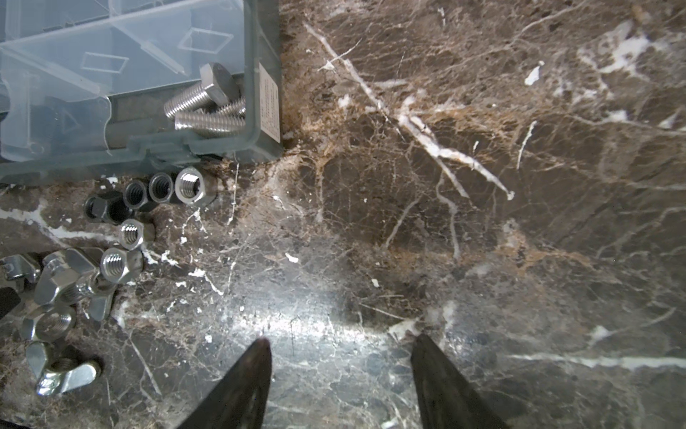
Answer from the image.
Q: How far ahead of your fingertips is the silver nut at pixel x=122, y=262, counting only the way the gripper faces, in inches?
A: 3.4 inches in the pointing direction.
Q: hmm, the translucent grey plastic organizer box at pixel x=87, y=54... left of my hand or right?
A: Should be left.
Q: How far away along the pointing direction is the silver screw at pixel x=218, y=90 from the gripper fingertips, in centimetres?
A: Looks like 10.6 centimetres.
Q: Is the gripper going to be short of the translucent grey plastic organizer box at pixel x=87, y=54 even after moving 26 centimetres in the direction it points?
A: No
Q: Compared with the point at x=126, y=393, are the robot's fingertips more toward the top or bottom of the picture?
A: The robot's fingertips are closer to the top edge than the point at x=126, y=393.
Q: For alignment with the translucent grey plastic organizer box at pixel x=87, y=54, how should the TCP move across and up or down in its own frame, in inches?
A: Move the gripper 6.0 inches to the left and 4.0 inches up.
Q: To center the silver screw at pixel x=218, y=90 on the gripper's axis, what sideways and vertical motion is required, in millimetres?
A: To center the silver screw at pixel x=218, y=90 on the tool axis, the gripper moves 76 millimetres to the left and 83 millimetres up.
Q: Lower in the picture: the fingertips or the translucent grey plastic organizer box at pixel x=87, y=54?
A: In the picture, the fingertips appear lower than the translucent grey plastic organizer box at pixel x=87, y=54.
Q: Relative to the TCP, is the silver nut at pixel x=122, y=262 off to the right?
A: No
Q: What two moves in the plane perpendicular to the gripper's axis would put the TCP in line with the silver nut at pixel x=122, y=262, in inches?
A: To line the gripper up with the silver nut at pixel x=122, y=262 in its own frame, it should move 6.5 inches to the left and 1.1 inches down.
